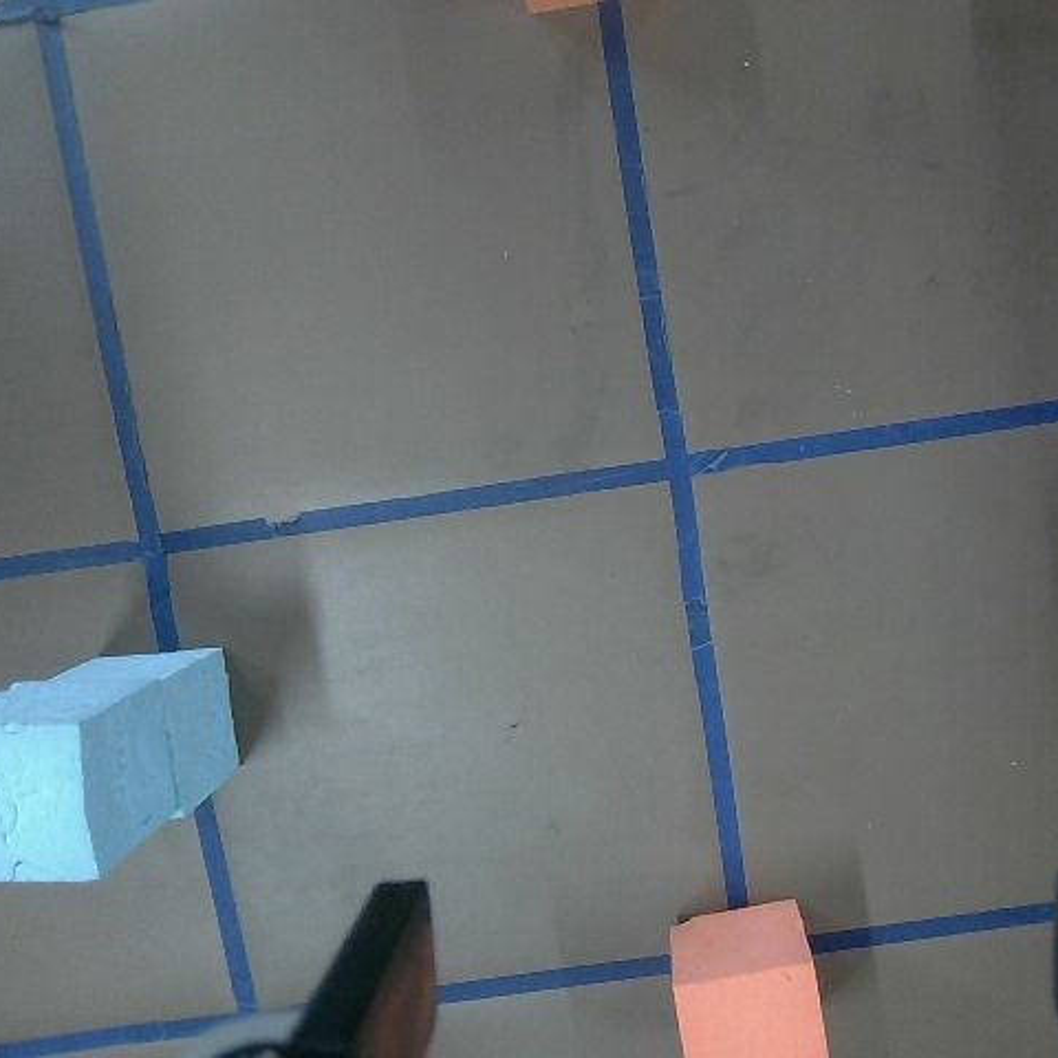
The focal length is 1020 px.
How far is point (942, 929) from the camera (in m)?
0.49
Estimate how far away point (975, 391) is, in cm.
46.0
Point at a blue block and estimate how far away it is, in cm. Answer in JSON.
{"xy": [76, 761], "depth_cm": 36.4}
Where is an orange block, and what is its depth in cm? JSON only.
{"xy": [741, 964], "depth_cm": 44.2}
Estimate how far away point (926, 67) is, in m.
0.44
